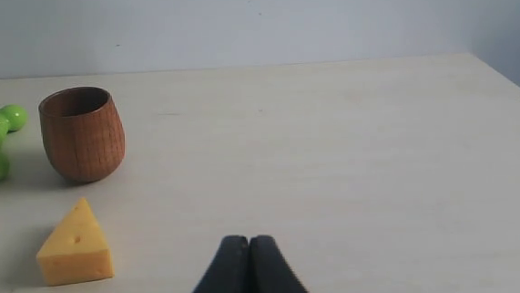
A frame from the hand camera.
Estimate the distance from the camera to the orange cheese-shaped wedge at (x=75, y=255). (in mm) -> 309 mm
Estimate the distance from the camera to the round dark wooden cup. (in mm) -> 392 mm
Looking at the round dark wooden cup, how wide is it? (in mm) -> 69 mm
